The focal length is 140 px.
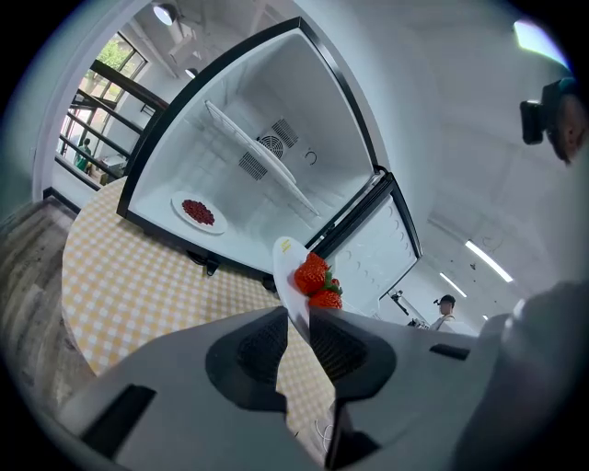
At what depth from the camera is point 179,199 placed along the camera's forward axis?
0.263 meters

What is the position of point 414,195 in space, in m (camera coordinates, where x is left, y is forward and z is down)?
(-2.158, 2.046, -0.735)

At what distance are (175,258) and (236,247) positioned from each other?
146 millimetres

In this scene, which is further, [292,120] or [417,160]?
[417,160]

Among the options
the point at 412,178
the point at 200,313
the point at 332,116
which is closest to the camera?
the point at 200,313

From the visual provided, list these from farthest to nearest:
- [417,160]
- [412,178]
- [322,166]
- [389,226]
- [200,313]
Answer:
[412,178], [417,160], [322,166], [389,226], [200,313]

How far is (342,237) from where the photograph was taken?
0.347 m

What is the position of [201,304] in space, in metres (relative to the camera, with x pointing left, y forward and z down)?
(0.176, 0.212, 0.126)

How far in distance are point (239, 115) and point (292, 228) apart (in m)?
0.365

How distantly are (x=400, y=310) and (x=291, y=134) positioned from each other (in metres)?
1.814

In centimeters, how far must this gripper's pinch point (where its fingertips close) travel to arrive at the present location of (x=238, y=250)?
28.5

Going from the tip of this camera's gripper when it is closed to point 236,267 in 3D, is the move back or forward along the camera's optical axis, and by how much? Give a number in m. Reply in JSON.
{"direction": "forward", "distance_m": 0.218}

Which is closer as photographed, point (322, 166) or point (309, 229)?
point (309, 229)

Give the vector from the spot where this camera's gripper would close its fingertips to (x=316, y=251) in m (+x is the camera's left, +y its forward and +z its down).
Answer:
(-0.044, 0.251, -0.011)

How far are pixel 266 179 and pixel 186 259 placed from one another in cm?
33.4

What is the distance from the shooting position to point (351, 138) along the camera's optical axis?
289mm

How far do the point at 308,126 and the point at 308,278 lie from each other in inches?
17.09

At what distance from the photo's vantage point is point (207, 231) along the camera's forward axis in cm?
27.5

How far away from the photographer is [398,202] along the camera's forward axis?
13.78 inches

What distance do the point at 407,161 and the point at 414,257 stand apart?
73.85 inches

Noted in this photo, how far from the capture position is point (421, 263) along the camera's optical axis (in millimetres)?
4012

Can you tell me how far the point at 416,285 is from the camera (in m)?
3.804

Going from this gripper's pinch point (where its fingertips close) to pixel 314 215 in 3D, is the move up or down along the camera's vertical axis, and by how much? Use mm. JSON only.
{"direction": "up", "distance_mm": 112}

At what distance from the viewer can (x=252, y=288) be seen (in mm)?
358

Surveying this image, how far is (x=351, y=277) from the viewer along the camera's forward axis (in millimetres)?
423

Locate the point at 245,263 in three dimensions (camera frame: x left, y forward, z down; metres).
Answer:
(0.129, 0.336, 0.071)

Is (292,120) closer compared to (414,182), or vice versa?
(292,120)
